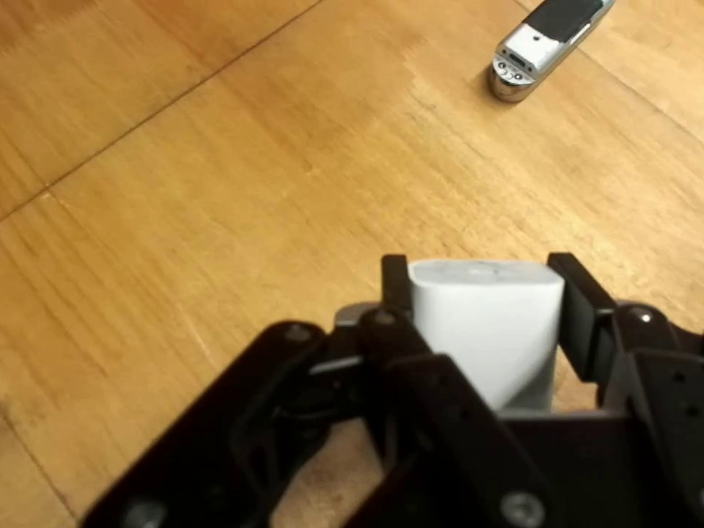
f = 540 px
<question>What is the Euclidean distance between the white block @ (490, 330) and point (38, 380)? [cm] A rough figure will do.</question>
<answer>18 cm.</answer>
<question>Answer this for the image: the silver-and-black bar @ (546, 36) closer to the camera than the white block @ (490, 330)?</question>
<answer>No.</answer>
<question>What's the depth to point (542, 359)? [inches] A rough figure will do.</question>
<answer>6 in.</answer>
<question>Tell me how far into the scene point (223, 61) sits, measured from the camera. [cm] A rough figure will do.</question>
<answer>29 cm.</answer>
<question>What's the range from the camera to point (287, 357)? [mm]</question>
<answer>109 mm.</answer>
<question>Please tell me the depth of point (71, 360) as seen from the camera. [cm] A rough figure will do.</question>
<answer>23 cm.</answer>
